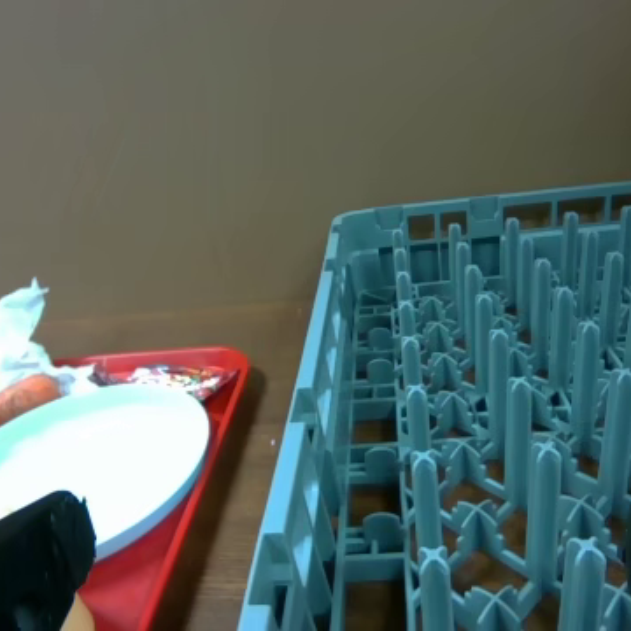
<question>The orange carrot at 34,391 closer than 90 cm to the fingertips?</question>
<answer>yes</answer>
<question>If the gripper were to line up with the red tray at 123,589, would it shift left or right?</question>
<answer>left</answer>
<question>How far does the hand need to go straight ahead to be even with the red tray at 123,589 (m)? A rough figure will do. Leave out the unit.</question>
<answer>0.15</answer>
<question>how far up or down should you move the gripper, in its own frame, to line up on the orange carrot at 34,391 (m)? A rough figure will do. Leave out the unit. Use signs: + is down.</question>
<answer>0.18</answer>
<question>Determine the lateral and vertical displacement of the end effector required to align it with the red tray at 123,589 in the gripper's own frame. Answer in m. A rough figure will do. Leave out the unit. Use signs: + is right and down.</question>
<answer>[-0.13, 0.20]</answer>
